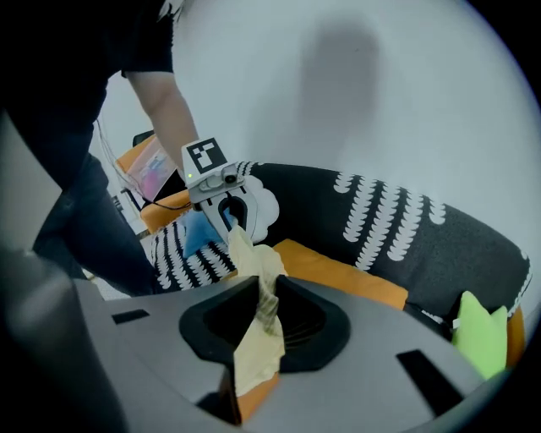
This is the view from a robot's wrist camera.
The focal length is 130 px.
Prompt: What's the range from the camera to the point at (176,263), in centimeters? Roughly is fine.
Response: 45 cm.

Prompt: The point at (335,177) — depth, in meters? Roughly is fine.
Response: The depth is 0.35 m.

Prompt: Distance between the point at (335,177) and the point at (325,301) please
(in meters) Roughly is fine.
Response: That's roughly 0.37 m.

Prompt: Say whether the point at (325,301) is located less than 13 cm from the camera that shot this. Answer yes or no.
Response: yes

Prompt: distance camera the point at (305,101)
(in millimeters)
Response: Its depth is about 336 mm.

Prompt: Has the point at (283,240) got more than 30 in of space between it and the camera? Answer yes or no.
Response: no

